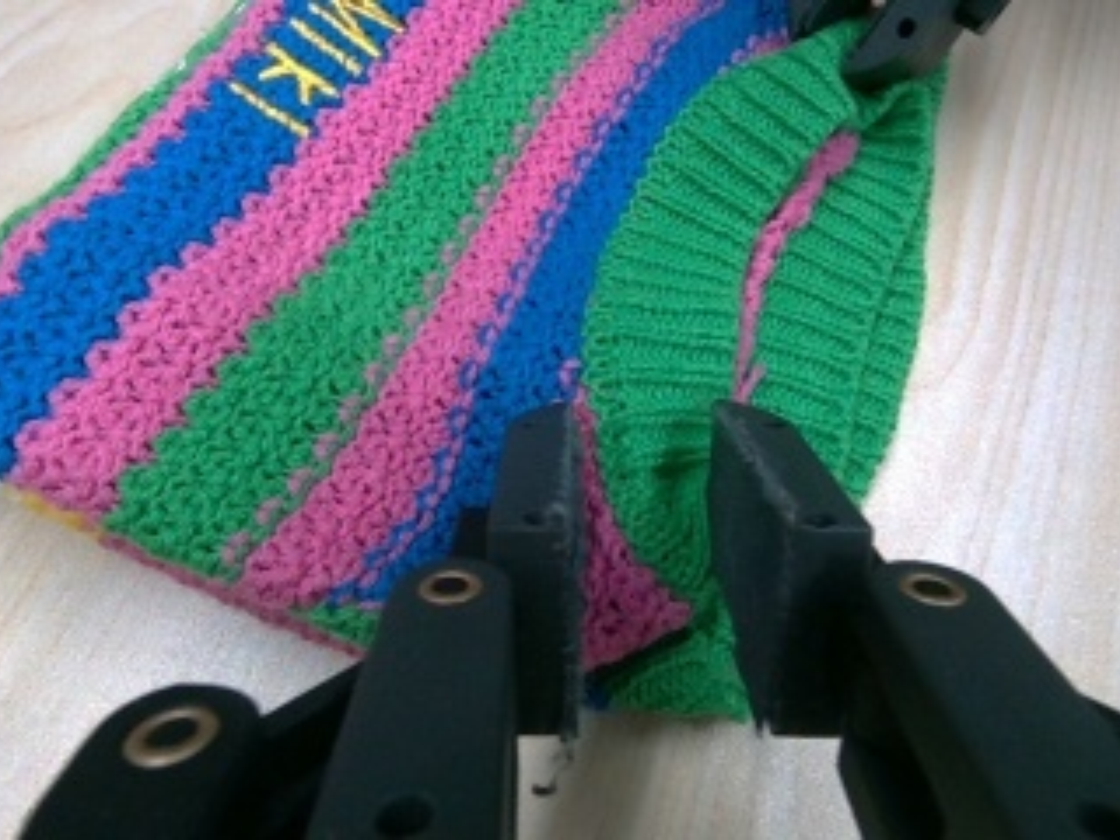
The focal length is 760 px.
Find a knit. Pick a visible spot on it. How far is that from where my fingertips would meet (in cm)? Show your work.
Where the fingertips would meet: pixel (642, 470), depth ≈ 11.4 cm
Knit: pixel (446, 215), depth ≈ 11.0 cm
Ahead = object depth − fingertip depth = 11.0 − 11.4 = -0.4 cm
Right of the fingertips ≈ -2.9 cm
Down from the fingertips ≈ -3.7 cm
Total distance = √(ahead² + right² + down²) = √((-0.4)² + (-2.9)² + (-3.7)²) = 4.7 cm
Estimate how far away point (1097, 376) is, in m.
0.134
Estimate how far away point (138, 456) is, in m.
0.089
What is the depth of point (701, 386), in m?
0.104
